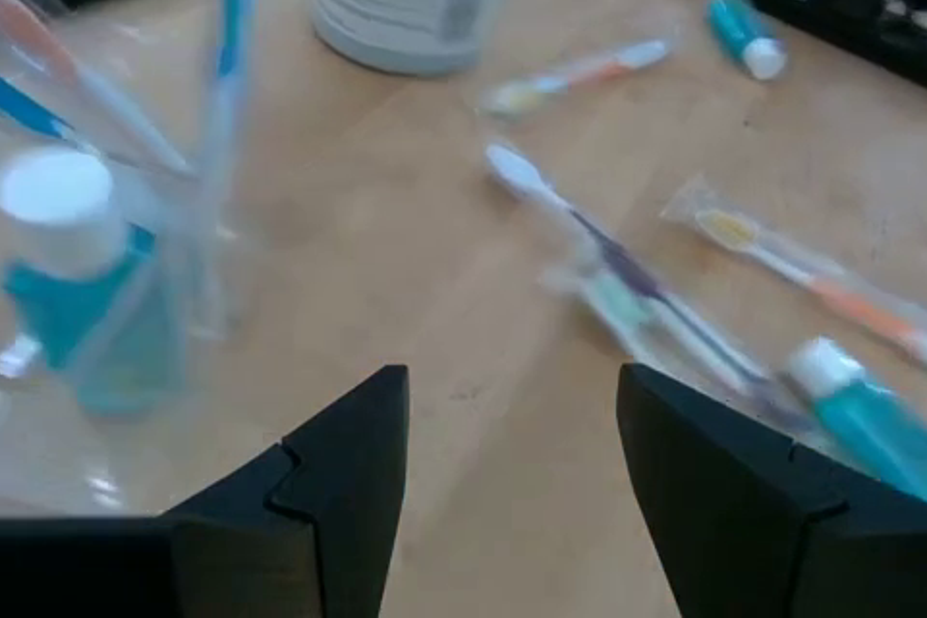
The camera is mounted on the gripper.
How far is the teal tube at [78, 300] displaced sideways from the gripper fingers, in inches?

4.0 inches left

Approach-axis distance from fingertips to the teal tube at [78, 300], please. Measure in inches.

Approximately 1.7 inches

